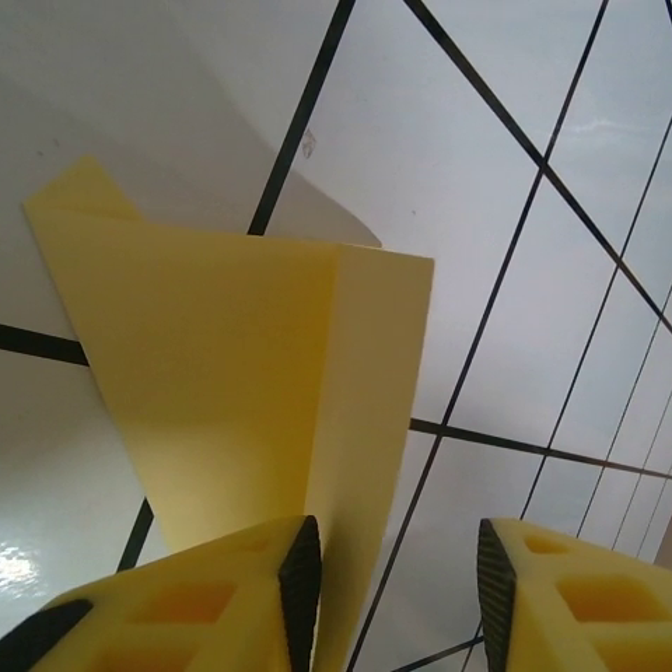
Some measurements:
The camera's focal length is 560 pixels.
Quick check: fingertips to the sheet located at column 224, row 364, along the approach axis, how far, in cm? Tell me briefly.
Around 3.0 cm to go.
Please give the horizontal and the vertical move that line up the jaws with the sheet located at column 224, row 364. (in cm) Reply in plain English.
Needs 3.5 cm left and 1.7 cm up to point at the sheet located at column 224, row 364.
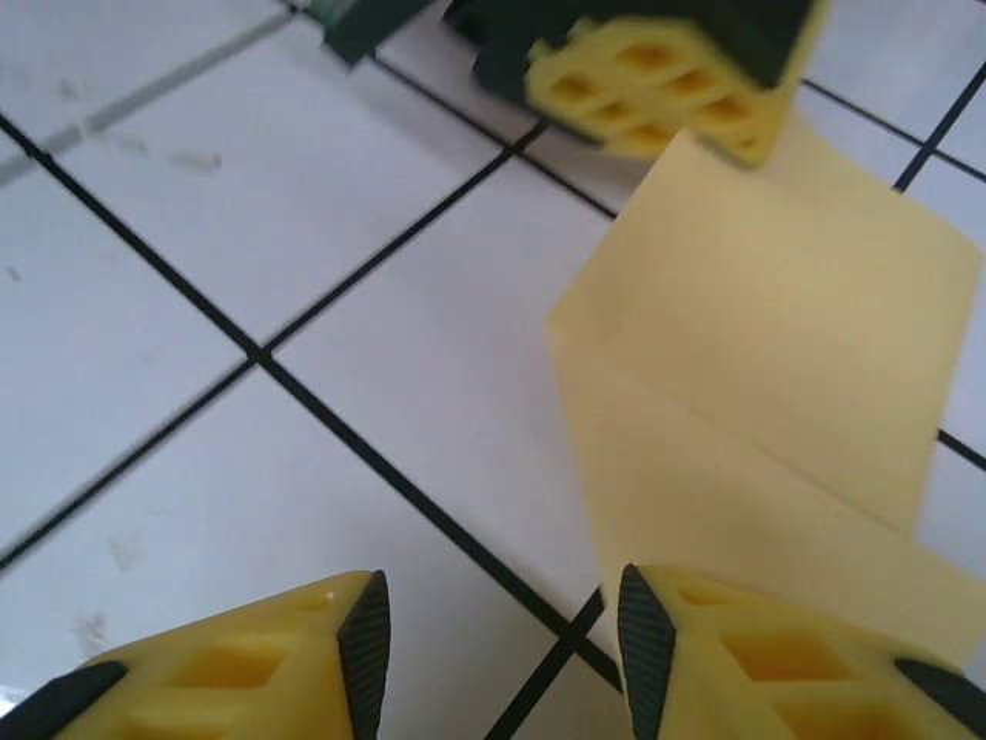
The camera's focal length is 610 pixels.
Quick check: fingertips to the sheet located at column 769, row 355, along the approach axis, how far, in cm? Tell me briefly.
Around 6.6 cm to go.
Please give the horizontal and the vertical move that line up the jaws with the sheet located at column 769, row 355. (in cm) Reply in plain English.
Needs 6.5 cm right and 1.1 cm up to point at the sheet located at column 769, row 355.
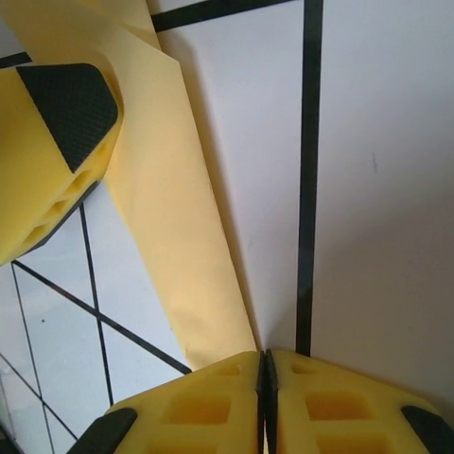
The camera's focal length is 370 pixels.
Quick check: fingertips to the long strip located at column 171, row 198, along the approach axis, how far, in cm? Tell me briefly.
Around 2.5 cm to go.
Please give the horizontal and the vertical move that line up the jaws with the long strip located at column 171, row 198. (in cm) Reply in plain English.
Needs 2.6 cm left and 3.6 cm up to point at the long strip located at column 171, row 198.
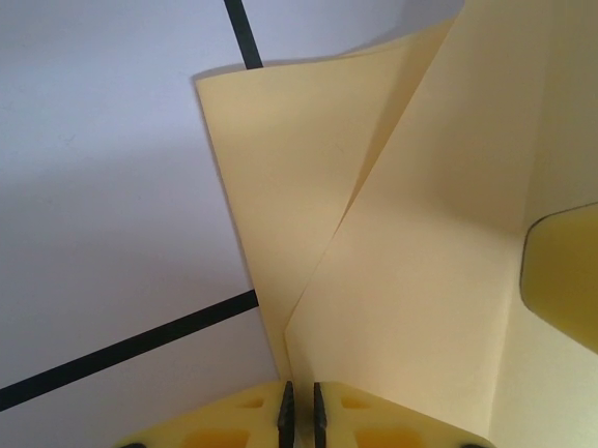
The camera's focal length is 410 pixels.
Quick check: fingertips to the paper located at column 413, row 228, along the approach axis, how far, in cm? Tell me briefly.
Around 2.5 cm to go.
Please give the horizontal and the vertical move that line up the jaws with the paper located at column 413, row 228. (in cm) Reply in plain English.
Needs 2.7 cm right and 3.2 cm up to point at the paper located at column 413, row 228.
